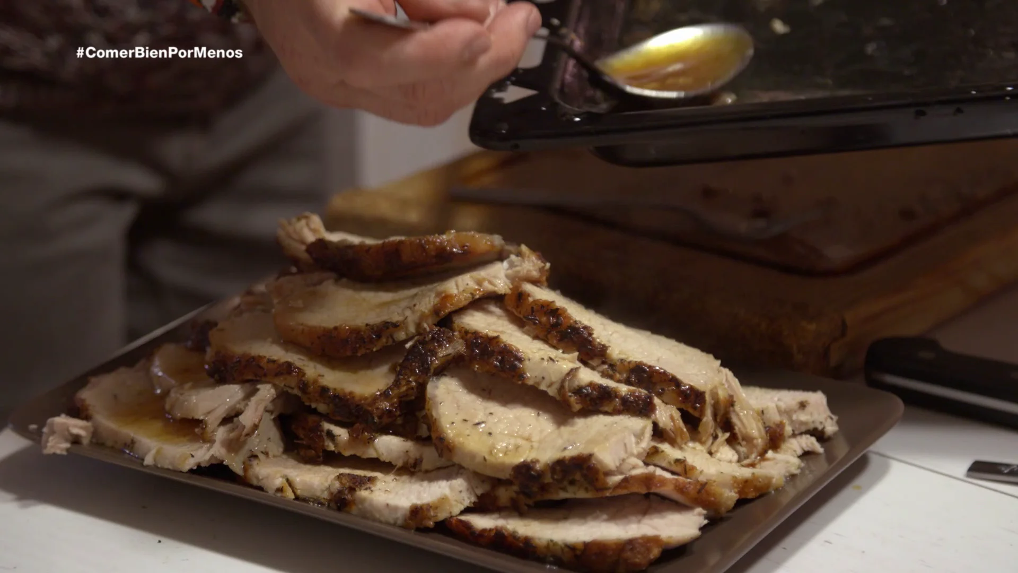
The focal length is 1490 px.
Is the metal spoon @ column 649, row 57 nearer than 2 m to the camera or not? Yes
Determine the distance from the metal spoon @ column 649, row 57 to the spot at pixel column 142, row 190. 0.315 m
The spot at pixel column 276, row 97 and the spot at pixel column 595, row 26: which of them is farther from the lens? The spot at pixel column 276, row 97
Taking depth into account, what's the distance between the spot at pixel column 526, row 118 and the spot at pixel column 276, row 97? 0.300 m
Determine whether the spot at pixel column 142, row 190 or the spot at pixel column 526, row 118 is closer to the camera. The spot at pixel column 526, row 118
